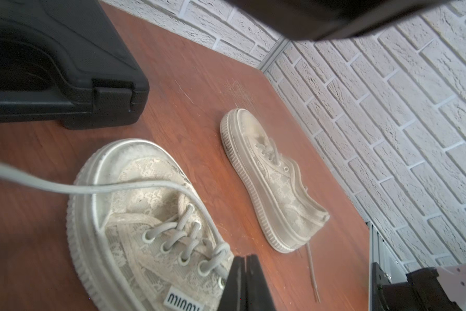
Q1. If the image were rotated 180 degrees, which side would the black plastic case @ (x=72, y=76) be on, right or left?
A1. right

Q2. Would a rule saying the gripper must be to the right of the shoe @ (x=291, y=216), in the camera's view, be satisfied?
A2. no

